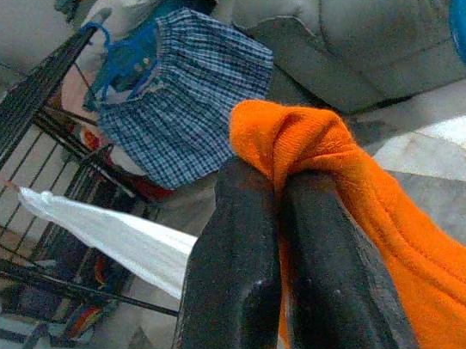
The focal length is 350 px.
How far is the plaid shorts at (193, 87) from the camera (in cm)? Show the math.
Real span: about 43.1 cm
Edge pixels: (142, 168), (232, 27)
Apparent span = sqrt((232 - 142)^2 + (168 - 27)^2) = 167 px
Distance from the camera = focal length * real span / apparent span = 350 * 43.1 / 167 = 90.3 cm
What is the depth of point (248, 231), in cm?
6.4
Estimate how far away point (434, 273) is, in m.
0.10
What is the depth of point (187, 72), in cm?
88.8
